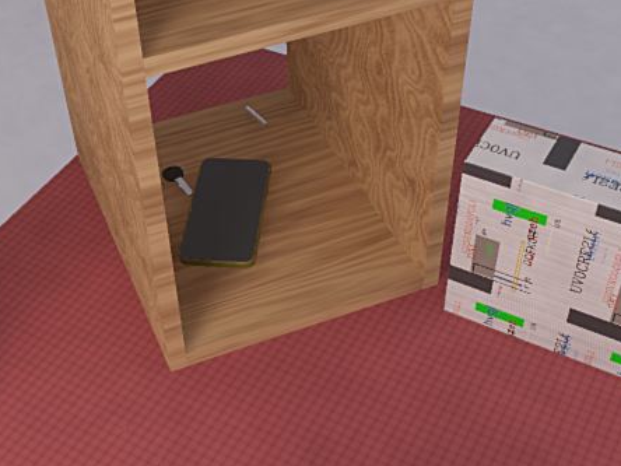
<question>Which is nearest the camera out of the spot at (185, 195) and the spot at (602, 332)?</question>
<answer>spot at (602, 332)</answer>
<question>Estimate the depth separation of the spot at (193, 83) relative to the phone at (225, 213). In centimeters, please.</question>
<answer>18.9</answer>
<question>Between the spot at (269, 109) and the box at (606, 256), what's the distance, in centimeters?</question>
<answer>42.9</answer>
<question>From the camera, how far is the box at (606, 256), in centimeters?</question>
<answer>75.1</answer>
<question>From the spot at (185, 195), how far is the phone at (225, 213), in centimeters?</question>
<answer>5.5</answer>
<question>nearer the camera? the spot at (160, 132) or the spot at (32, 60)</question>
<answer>spot at (160, 132)</answer>
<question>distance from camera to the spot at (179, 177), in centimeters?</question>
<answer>97.7</answer>
